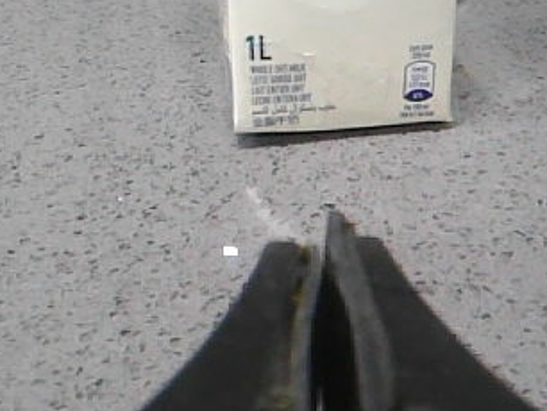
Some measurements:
Prompt: Identify whichever of the spot at [179, 159] and the spot at [540, 274] lies farther from the camera.
Response: The more distant is the spot at [179, 159].

Prompt: Compute the depth of the spot at [424, 145] in camera coordinates. In metres, please.
Response: Approximately 0.283m.

Prompt: Assess if the spot at [8, 102] is at a larger distance from the camera than the spot at [451, 29]. Reply YES or NO.
Response: YES

Prompt: Guess how far the spot at [131, 168] is from the lens. In metres, please.
Response: 0.282m, roughly.

Prompt: how far the spot at [47, 9] from the spot at [424, 145]
In metres, please.
Response: roughly 0.206m

Prompt: Need depth of the spot at [47, 9] from the camera. In metres, please.
Response: The spot at [47, 9] sits about 0.402m away.

